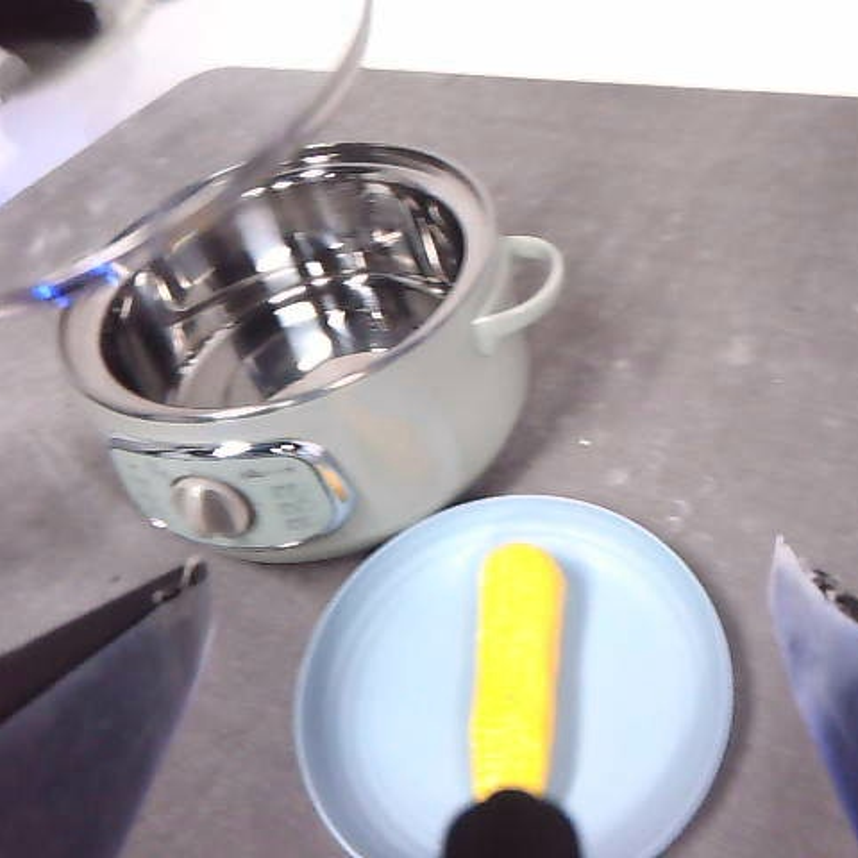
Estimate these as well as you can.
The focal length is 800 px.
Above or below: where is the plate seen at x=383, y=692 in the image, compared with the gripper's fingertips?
below
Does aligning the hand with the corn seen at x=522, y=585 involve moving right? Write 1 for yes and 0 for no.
1
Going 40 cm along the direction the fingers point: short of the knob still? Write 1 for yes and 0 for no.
0
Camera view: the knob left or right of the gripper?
left
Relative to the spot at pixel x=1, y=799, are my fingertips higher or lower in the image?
higher
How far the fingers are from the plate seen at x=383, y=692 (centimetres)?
28.6
